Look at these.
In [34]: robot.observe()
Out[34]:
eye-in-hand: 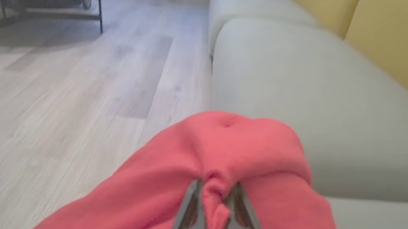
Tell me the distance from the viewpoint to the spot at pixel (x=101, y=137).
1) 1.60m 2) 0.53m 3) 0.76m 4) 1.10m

4

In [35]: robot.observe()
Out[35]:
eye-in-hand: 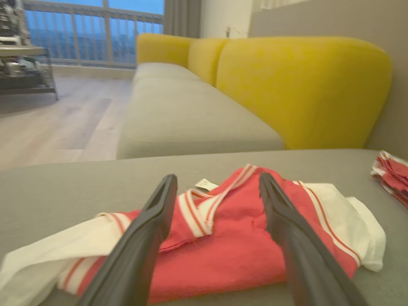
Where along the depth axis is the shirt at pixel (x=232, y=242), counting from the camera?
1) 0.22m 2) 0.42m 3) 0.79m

1

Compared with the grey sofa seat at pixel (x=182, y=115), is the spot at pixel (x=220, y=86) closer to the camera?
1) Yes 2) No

2

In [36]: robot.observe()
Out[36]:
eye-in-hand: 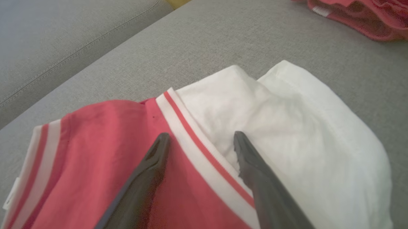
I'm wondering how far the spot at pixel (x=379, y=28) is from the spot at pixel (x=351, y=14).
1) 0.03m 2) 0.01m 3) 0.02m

1

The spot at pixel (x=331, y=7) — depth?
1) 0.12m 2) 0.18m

2

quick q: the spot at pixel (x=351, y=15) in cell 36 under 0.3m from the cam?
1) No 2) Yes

2

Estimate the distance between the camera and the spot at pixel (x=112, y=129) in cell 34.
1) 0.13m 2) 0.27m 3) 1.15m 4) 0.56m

3

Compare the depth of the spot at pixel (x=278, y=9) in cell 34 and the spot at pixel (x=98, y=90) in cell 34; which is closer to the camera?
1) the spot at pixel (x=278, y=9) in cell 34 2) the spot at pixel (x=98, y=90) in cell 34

2

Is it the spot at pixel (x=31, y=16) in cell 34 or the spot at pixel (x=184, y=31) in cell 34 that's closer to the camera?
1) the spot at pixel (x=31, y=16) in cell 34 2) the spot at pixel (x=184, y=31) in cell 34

1

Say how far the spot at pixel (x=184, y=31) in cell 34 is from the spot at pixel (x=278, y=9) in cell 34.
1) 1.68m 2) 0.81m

2

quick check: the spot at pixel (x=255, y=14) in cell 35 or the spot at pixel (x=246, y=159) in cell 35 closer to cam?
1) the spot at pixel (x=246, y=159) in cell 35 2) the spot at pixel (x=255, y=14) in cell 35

1

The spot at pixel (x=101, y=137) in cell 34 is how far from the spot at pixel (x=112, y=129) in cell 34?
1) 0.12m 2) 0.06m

2

